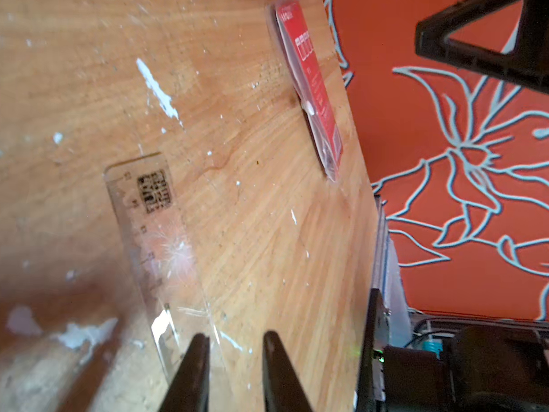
the ruler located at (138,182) above/below tool axis (wrist cam) (m; use signs: + is down): -0.034
Up/down to aim the fingers at the red packet located at (296,41) (camera frame): up
required lateral move for the ruler: left
forward reach from the jaw tips to the ruler (m): 0.040
L/R offset from the gripper to the red packet located at (296,41) (m; positive means right): +0.055
the red packet located at (296,41) observed depth (m): 0.264
